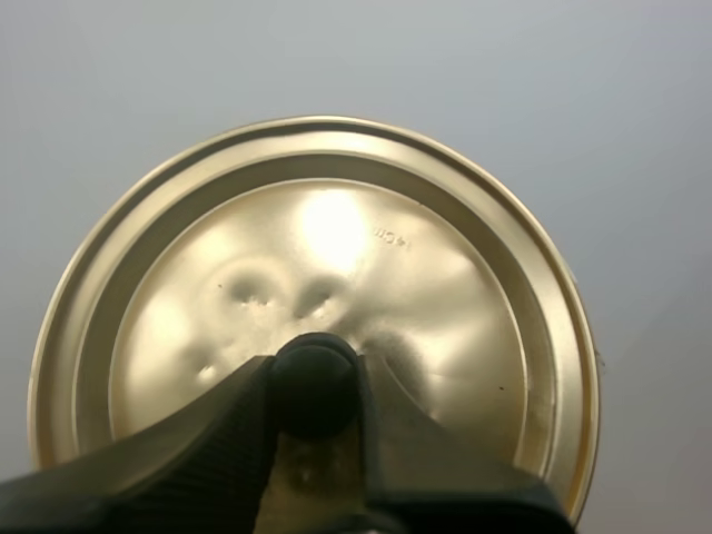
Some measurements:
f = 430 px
Q: For this image, determine the depth of the point at (451, 38).
A: 0.371 m
Q: quick q: the point at (510, 107) under 0.3 m from the cam?
A: no
Q: what depth is the point at (584, 137) at
A: 0.392 m
